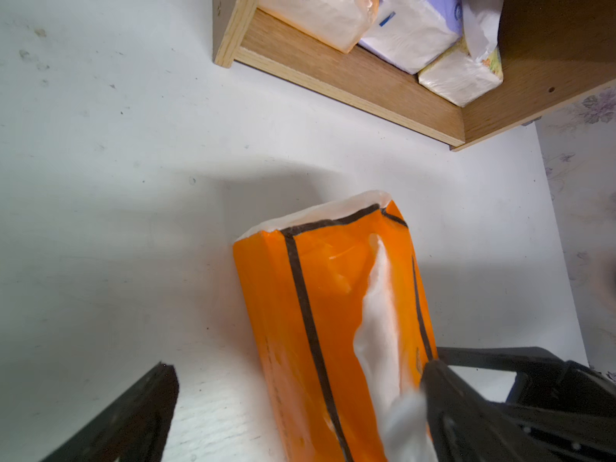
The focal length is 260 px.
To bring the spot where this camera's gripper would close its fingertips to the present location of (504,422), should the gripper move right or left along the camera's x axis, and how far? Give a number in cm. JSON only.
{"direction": "right", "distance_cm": 5.2}

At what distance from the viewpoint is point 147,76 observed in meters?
0.154

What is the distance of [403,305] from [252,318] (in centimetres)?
8.7

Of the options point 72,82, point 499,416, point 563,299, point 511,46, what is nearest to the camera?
point 499,416

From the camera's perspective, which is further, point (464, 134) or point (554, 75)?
point (464, 134)

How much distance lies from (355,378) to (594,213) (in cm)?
78.9

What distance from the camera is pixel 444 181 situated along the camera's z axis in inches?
13.04

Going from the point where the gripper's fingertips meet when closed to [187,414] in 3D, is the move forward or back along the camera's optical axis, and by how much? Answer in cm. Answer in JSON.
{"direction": "forward", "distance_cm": 4.2}

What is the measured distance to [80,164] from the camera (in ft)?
0.423

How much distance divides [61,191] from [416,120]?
300 millimetres

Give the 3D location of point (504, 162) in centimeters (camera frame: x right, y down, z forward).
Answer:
(34.6, -11.3, 46.3)

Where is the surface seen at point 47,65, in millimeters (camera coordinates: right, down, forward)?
(-133, -79, 127)

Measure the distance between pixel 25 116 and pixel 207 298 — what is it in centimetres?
12.1

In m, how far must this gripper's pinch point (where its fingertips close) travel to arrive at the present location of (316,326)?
0.018

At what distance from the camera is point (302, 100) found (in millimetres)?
219

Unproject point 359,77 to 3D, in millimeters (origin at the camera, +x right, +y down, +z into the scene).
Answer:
(46, -131, 236)

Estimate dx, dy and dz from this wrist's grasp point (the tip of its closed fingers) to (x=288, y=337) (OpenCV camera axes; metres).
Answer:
(-0.006, -0.007, 0.015)

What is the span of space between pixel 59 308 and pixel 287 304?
0.106 metres

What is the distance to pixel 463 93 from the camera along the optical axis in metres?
0.309

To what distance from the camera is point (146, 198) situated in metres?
0.143

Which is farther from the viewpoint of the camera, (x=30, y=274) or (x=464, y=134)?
(x=464, y=134)

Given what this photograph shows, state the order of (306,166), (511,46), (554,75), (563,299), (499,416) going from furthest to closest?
(563,299) > (511,46) > (554,75) > (306,166) > (499,416)

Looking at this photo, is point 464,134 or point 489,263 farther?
point 489,263

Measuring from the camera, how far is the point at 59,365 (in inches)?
4.45

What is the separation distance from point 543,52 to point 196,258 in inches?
15.10

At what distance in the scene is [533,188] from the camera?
0.527m

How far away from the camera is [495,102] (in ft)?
1.019
